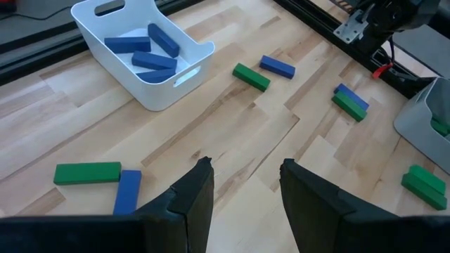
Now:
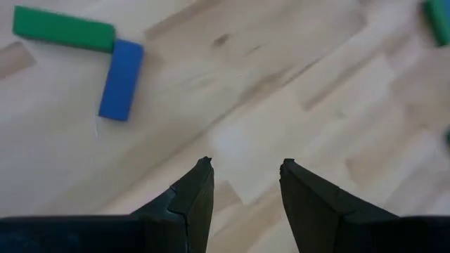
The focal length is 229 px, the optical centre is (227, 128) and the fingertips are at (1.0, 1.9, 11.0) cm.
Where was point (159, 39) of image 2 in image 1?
[151, 164]
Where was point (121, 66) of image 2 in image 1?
[126, 187]
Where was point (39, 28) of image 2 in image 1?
[71, 175]
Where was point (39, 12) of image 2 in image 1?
[71, 164]
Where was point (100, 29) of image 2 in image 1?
[112, 166]
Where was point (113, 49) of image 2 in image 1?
[120, 178]
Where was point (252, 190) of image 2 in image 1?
out of view
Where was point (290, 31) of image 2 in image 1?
[245, 137]
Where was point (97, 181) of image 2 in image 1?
out of view
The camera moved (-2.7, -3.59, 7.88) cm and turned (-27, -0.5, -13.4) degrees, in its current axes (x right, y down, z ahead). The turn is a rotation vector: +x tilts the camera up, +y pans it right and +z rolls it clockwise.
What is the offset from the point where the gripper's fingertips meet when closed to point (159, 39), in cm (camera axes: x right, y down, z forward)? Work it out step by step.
In image 1: (151, 164)
Lens distortion: small
Without the rotation = (151, 164) rotated by (27, 0.5, 13.4) degrees = (156, 34)
Shift in y = 34 - 39 = -5 px, too small to triangulate
Depth: about 23.4 cm
Right of the camera: about -7.0 cm
Down from the camera: about -9.3 cm
Offset = (right, down, depth) - fingertips = (-7.0, -9.3, 23.4) - (1.0, 1.9, 11.0) = (-8.0, -11.2, 12.4) cm
Between the fingers? no
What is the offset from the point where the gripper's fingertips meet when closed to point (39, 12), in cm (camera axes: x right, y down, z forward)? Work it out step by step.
In image 1: (71, 164)
Lens distortion: small
Without the rotation = (71, 164) rotated by (27, 0.5, 13.4) degrees = (71, 13)
Shift in x = 71 - 39 = 32 px
Pixels from centre = 71 - 227 = -156 px
Depth = (focal length * move right - pixels from centre * move ahead) / shift = (229 * (-2.7) - (-156) * 7.88) / 32 = (-618.3 - (-1229.28)) / 32 = 610.98 / 32 = 19.1 cm
Right of the camera: about -15.9 cm
Down from the camera: about -9.9 cm
Offset = (right, down, depth) - fingertips = (-15.9, -9.9, 19.1) - (1.0, 1.9, 11.0) = (-16.9, -11.8, 8.1) cm
Between the fingers? no
